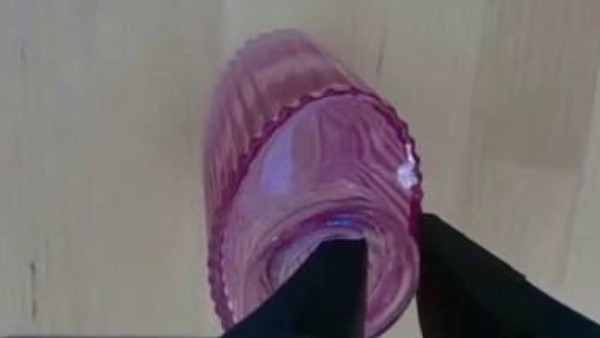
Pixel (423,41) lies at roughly 7 inches from the camera.
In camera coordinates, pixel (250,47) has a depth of 7 inches.
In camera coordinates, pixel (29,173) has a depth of 8 inches.
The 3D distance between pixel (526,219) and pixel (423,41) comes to 3 inches.
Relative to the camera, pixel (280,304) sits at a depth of 3 inches.
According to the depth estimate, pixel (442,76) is 7 inches from the camera.
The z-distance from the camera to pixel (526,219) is 8 inches.
